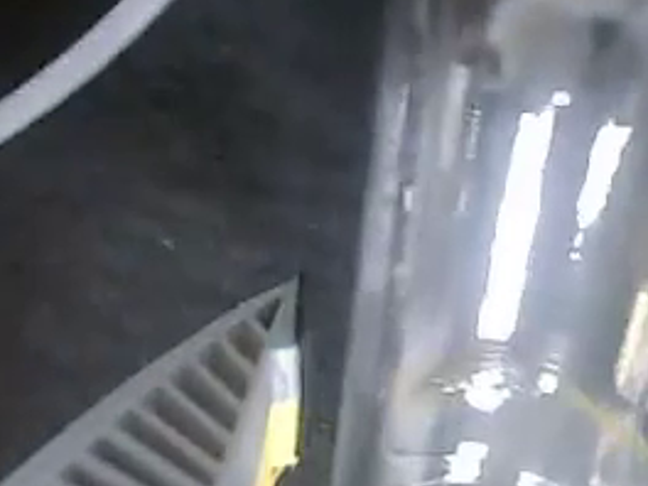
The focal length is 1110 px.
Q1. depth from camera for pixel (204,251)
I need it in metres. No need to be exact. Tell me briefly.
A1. 0.15 metres, roughly.

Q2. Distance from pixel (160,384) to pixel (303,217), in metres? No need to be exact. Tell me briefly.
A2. That's roughly 0.04 metres.

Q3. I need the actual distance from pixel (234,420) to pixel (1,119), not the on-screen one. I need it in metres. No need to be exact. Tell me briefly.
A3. ~0.06 metres

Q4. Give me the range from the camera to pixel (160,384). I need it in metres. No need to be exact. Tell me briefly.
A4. It's 0.11 metres away.

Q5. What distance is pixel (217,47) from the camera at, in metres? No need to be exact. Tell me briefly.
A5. It's about 0.14 metres away.

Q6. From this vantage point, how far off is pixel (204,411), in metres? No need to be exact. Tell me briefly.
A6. 0.11 metres from the camera.

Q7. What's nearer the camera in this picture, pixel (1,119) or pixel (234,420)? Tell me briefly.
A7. Looks like pixel (234,420).

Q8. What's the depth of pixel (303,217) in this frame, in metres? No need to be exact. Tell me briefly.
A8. It's 0.15 metres away.

